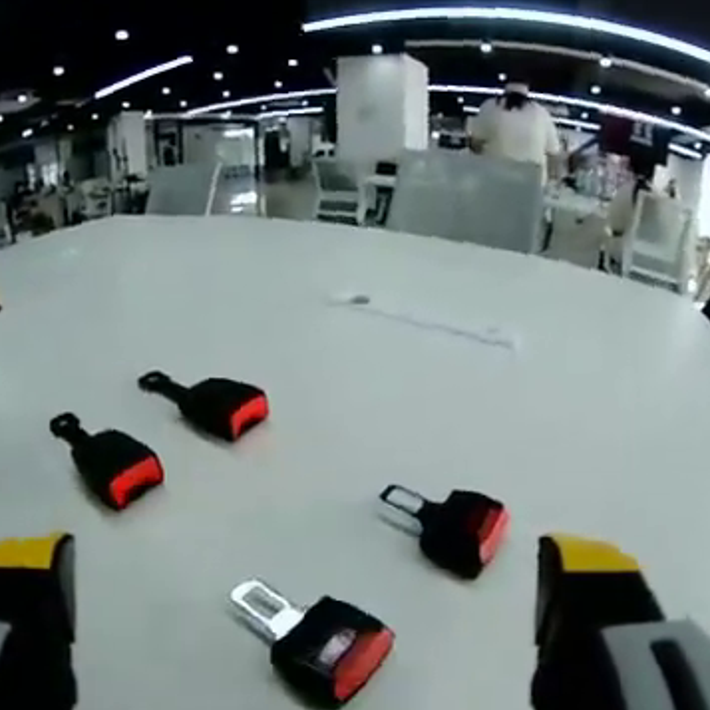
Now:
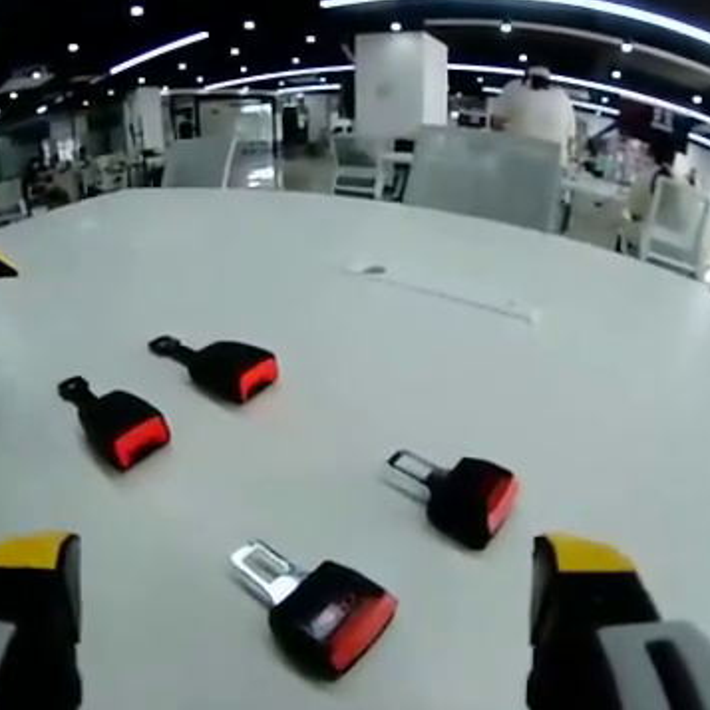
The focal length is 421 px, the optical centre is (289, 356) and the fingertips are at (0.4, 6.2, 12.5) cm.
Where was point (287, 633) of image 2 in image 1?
[289, 667]
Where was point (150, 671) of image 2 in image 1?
[152, 703]
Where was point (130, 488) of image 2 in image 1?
[125, 527]
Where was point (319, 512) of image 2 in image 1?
[314, 547]
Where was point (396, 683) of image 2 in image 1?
out of view
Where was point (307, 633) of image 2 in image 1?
[309, 666]
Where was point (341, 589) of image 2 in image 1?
[339, 624]
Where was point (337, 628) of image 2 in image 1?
[338, 661]
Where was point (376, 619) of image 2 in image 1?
[375, 652]
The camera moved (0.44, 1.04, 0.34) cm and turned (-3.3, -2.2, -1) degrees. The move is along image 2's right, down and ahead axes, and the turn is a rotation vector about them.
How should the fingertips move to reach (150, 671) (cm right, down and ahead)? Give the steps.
In image 1: (152, 703)
Lens distortion: too large to triangulate
Depth by eye ≈ 15.9 cm
Right of the camera ≈ -7.0 cm
Down from the camera ≈ 15.8 cm
Offset = (right, down, depth) - fingertips = (-7.0, 15.8, 15.9) - (0.4, 6.2, 12.5) = (-7.4, 9.6, 3.4) cm
Between the fingers? no
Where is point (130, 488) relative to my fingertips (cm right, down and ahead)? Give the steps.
In image 1: (125, 527)
Lens distortion: too large to triangulate
Depth by eye ≈ 26.9 cm
Right of the camera ≈ -11.1 cm
Down from the camera ≈ 9.2 cm
Offset = (right, down, depth) - fingertips = (-11.1, 9.2, 26.9) - (0.4, 6.2, 12.5) = (-11.5, 3.0, 14.4) cm
Between the fingers? no
